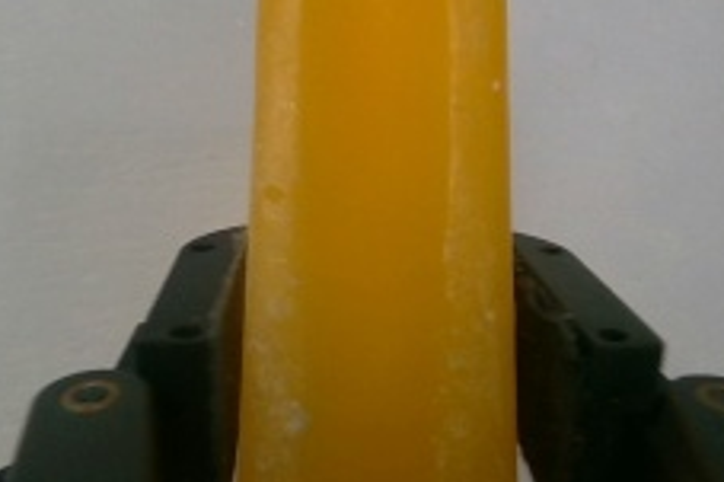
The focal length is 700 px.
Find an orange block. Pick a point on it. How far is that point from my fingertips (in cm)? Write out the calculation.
Where the fingertips would meet: at (356, 273), depth ≈ 10.8 cm
Orange block: at (381, 304), depth ≈ 8.3 cm
Forward = object depth - fingertip depth = 8.3 - 10.8 = -2.5 cm
Right of the fingertips ≈ 0.2 cm
Down from the fingertips ≈ 0.5 cm
Distance = √(forward² + right² + down²) = √((-2.5)² + 0.2² + 0.5²) = 2.6 cm
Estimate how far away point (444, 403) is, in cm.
8.0
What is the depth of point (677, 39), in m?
0.157
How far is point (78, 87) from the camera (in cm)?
14.9
